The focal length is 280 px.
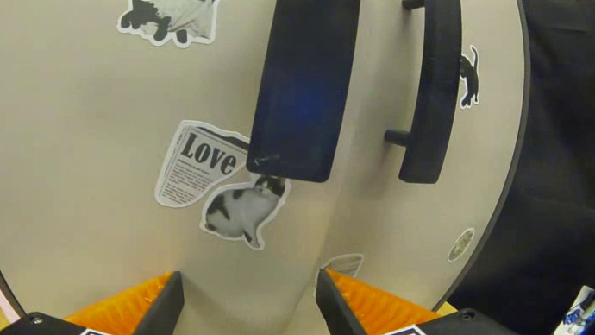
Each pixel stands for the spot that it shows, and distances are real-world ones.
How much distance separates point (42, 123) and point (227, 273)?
5.45 inches

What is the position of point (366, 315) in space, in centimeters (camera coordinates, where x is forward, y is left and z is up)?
(10.1, -3.2, -7.2)

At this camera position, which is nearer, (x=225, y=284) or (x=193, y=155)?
(x=193, y=155)

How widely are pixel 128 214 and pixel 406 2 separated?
8.36 inches

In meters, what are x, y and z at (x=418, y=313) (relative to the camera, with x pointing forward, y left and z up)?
(0.096, -0.055, -0.072)

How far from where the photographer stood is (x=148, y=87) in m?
0.10

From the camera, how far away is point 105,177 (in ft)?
0.35

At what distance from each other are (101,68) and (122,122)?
0.03 meters

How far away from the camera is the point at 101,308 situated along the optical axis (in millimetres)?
83

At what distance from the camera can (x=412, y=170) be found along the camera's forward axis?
0.13 metres

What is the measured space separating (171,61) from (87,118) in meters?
0.05

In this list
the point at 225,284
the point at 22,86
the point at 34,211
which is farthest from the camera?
the point at 225,284

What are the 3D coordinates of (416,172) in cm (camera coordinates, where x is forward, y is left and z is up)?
(13.3, -6.2, -0.4)

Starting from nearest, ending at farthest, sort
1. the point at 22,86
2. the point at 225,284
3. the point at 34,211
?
the point at 22,86 → the point at 34,211 → the point at 225,284

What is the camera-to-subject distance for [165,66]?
10.2cm

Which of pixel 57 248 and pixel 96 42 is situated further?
pixel 57 248

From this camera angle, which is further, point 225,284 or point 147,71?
point 225,284

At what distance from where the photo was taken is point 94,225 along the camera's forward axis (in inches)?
4.43

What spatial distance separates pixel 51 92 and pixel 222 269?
0.14m

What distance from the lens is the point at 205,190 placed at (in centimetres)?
13.0

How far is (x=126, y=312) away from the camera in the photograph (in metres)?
0.09

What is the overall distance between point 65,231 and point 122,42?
0.381 ft

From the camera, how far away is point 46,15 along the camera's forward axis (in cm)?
6.5
